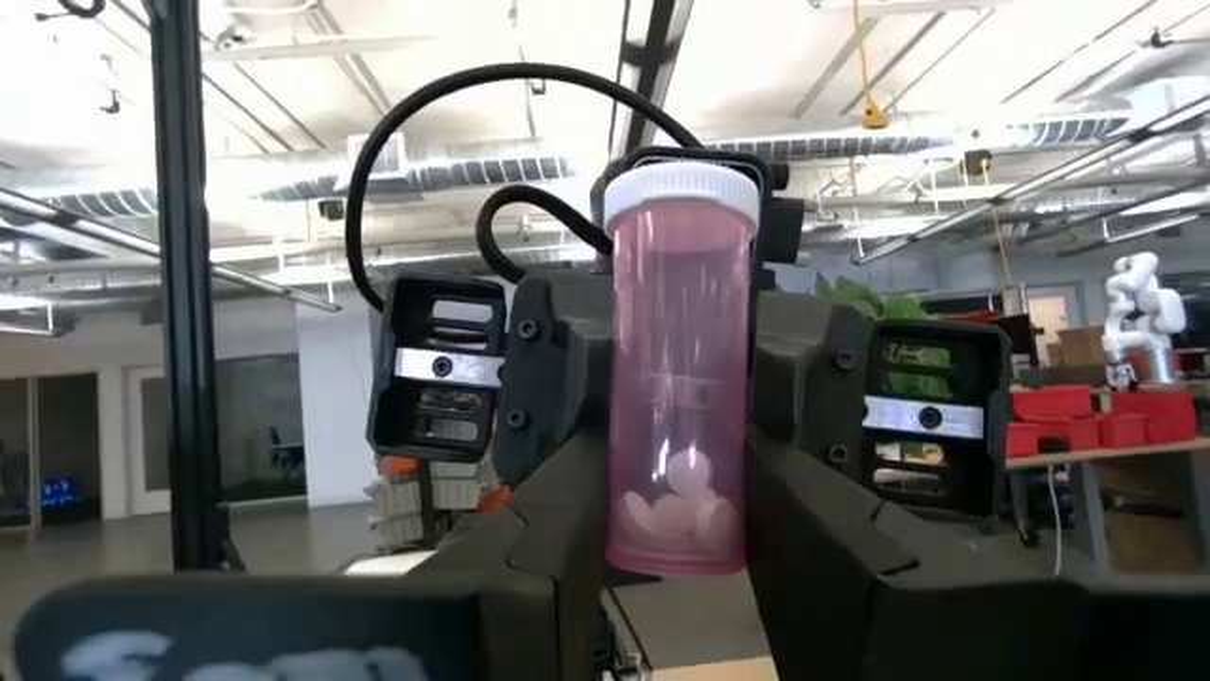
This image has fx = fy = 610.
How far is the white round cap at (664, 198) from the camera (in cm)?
10.2
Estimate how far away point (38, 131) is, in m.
3.37
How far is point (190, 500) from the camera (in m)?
0.60
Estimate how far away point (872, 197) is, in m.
5.01
